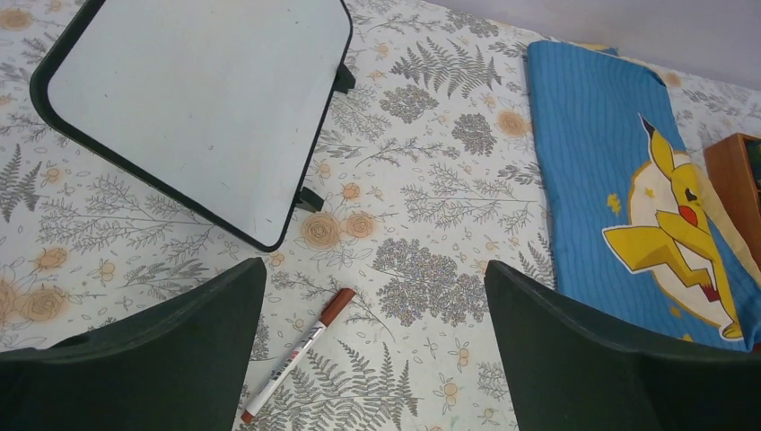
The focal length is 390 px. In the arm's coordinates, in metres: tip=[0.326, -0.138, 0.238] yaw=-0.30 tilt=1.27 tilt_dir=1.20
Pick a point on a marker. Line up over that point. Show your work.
Marker: pixel (339, 301)
Going straight down, the gripper lands at: (326, 330)
Offset right in the picture ≈ 0.011 m
Offset up in the picture ≈ 0.026 m
Picture right, in the arm's axes = (cos(yaw), sin(yaw)) = (cos(-0.30), sin(-0.30)) = (0.955, -0.296)
Picture up, in the arm's axes = (-sin(yaw), cos(yaw)) = (0.296, 0.955)
Move = offset right × picture right + offset up × picture up = 0.011 × (0.955, -0.296) + 0.026 × (0.296, 0.955) = (0.018, 0.022) m
Goal = tip + move = (0.326, -0.138) + (0.018, 0.022) = (0.344, -0.116) m
Length of the move = √(0.018² + 0.022²) = 0.028 m
Lined up to begin with (within 0.02 m)? 0.028 ≥ 0.02, so no
